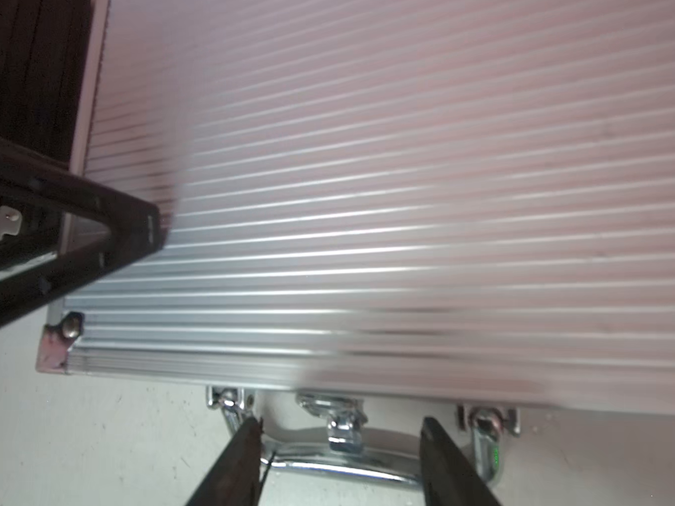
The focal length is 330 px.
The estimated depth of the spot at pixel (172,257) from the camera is 4.6 inches.
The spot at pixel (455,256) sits 3.6 inches from the camera.
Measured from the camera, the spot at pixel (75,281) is 3.7 inches away.
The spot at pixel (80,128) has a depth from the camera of 5.6 inches.
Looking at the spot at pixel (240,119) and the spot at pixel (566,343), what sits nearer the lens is the spot at pixel (566,343).
